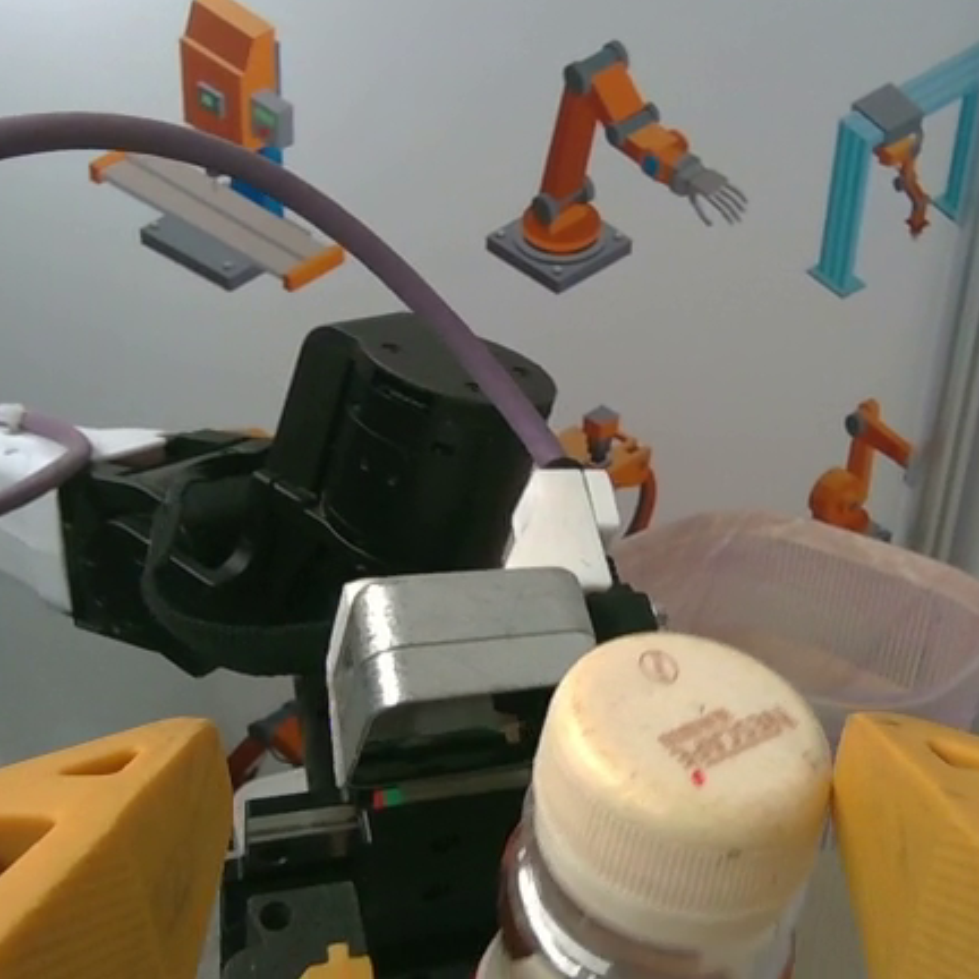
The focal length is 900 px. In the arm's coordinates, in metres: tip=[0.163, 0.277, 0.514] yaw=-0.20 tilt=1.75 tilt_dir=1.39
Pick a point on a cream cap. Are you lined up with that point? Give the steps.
Cream cap: at (687, 762)
Where the gripper would land, going straight down: (520, 887)
Error right in the image ~ 0.015 m
Error up in the image ~ -0.004 m
Image right, in the arm's axes = (cos(yaw), sin(yaw)) = (cos(-0.20), sin(-0.20)) = (0.980, -0.199)
Image up, in the arm's axes = (-sin(yaw), cos(yaw)) = (0.199, 0.980)
Move = error right * image right + error up * image up = 0.015 * (0.980, -0.199) + (-0.004) * (0.199, 0.980) = (0.014, -0.007) m
New position = tip + move = (0.163, 0.277) + (0.014, -0.007) = (0.177, 0.270) m
Distance to move = sqrt(0.014**2 + (-0.007)**2) = 0.016 m
Lined up (within 0.02 m)? 0.016 < 0.02, so yes
